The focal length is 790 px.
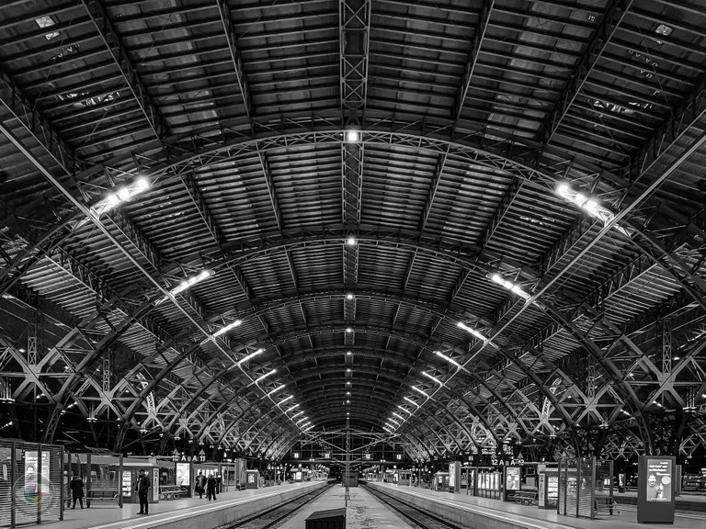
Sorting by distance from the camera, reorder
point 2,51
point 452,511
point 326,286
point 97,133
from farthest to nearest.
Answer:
1. point 326,286
2. point 452,511
3. point 97,133
4. point 2,51

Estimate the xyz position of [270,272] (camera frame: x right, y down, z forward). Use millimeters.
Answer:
(-5728, 544, 54656)

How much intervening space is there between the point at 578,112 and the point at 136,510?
2812 centimetres

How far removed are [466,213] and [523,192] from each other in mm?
5372

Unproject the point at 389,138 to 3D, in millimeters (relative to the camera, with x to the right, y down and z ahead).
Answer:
(1590, -5534, 34375)

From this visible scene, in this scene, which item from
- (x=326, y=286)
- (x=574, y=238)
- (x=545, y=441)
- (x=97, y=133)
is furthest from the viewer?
(x=545, y=441)

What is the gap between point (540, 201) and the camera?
3812 centimetres

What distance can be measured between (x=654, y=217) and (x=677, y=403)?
16.3 m

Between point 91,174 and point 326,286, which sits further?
point 326,286

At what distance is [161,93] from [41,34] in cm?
594

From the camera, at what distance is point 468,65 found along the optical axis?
29.9m

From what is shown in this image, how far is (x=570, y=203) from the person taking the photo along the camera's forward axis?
37094 millimetres

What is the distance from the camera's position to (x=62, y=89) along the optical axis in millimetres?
28297

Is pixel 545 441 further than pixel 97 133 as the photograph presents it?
Yes

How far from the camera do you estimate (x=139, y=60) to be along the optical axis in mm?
28422

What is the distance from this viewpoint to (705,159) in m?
30.3

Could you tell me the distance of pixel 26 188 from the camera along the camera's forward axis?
3353 centimetres

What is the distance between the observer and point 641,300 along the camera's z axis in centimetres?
4641

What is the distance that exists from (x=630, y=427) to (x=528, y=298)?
24.8 metres

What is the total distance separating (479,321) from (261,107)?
3086cm

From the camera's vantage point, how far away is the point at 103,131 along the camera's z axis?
31828 mm

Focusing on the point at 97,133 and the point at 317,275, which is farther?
the point at 317,275

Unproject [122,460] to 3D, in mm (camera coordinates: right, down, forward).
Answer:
(-12686, 10812, 43250)
